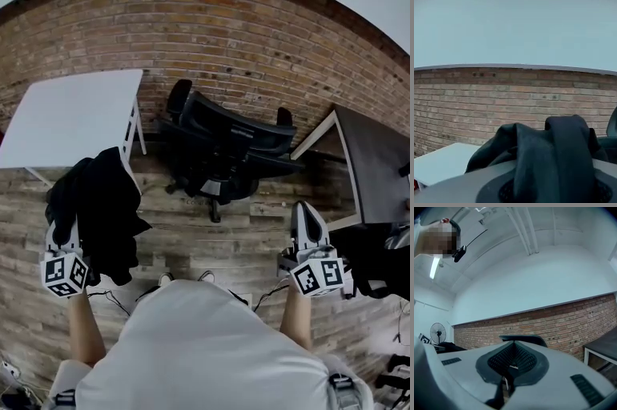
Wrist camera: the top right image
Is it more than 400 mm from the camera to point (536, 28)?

yes

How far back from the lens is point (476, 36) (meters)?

Point (476, 36) sits 0.980 m from the camera.

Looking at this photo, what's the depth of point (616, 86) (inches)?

The camera sees point (616, 86) at a depth of 31.4 in.

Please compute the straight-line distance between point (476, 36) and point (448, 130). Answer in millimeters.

The 3D distance between point (476, 36) and point (448, 130) comes to 894 mm.

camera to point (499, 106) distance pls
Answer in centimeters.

The depth of point (499, 106) is 101.8 cm.

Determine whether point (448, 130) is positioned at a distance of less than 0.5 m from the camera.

no

